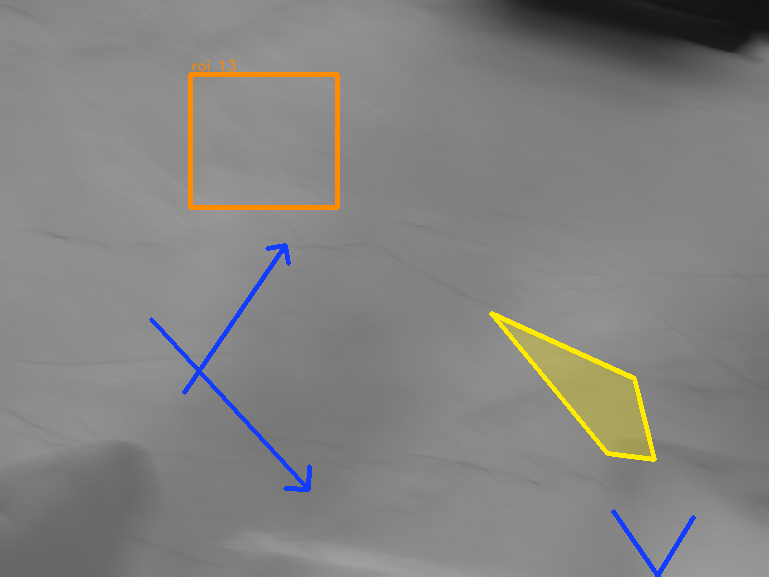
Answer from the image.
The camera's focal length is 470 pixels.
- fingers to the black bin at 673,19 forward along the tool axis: 146 mm
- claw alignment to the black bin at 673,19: right 118 mm and up 88 mm
